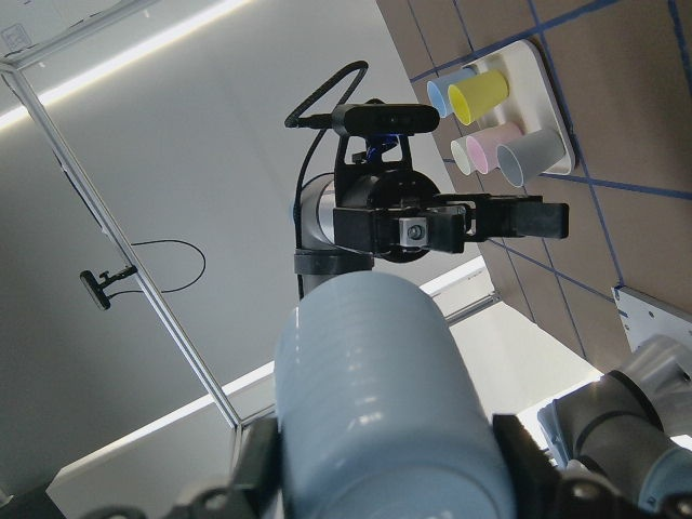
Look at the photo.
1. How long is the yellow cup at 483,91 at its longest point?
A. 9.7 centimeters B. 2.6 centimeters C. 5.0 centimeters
A.
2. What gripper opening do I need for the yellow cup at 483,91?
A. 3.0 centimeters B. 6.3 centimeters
B.
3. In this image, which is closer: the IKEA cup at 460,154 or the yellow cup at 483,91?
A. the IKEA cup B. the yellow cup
B.
